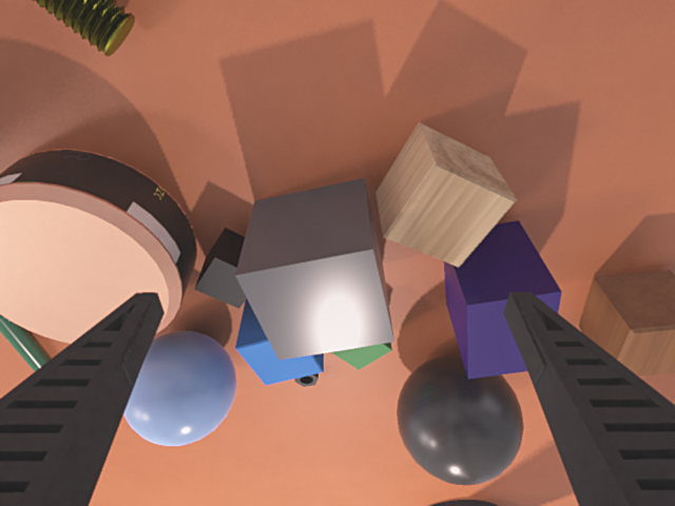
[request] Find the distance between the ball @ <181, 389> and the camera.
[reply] 19.9cm, roughly.
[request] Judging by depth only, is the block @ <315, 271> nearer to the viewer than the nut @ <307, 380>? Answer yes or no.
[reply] Yes
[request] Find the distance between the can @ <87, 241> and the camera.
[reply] 15.7cm, roughly.
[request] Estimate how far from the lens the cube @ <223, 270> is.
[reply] Approximately 18.4cm.
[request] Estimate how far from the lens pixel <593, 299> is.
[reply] About 22.1cm.
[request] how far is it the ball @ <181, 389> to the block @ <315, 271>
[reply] About 9.9cm, straight-line.
